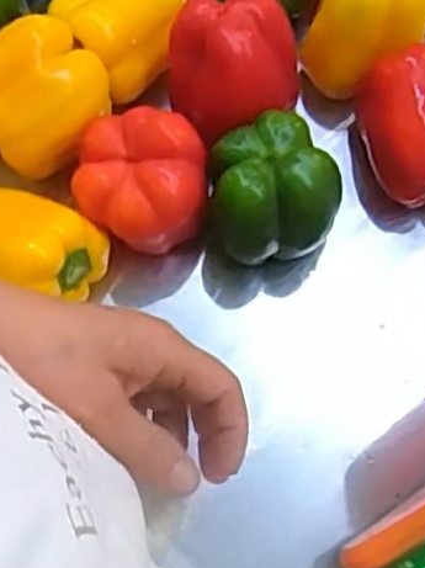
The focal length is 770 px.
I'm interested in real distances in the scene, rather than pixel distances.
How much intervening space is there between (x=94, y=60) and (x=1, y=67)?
0.056 meters

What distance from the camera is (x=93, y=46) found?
506 millimetres

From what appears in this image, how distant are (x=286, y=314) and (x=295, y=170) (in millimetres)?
232

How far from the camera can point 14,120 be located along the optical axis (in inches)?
18.89

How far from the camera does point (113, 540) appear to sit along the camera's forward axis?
0.785 feet

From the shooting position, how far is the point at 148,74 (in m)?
0.537

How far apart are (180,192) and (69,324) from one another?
15.8 centimetres

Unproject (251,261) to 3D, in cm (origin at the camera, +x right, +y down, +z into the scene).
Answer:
(2.6, -1.4, 50.8)

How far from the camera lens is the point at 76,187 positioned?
0.486m

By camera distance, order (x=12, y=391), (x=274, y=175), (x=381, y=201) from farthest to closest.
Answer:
(x=381, y=201) → (x=274, y=175) → (x=12, y=391)

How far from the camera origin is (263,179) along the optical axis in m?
0.459

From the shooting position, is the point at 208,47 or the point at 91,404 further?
the point at 208,47

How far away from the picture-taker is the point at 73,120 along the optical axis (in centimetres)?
48.8

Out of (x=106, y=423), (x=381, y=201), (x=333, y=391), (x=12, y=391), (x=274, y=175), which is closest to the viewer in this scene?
(x=12, y=391)

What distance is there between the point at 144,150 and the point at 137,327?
165mm

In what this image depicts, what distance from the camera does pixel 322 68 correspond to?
1.739ft

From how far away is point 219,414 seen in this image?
0.367 m

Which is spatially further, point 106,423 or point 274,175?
point 274,175

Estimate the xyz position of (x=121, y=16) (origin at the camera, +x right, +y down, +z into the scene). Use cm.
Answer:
(-5.8, -16.8, 50.5)

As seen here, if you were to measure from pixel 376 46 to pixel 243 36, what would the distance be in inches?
3.79

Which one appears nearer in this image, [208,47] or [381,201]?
[208,47]

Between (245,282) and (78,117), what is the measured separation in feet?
0.498

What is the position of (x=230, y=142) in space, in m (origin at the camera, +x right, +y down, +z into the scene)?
(0.011, -0.084, 0.469)
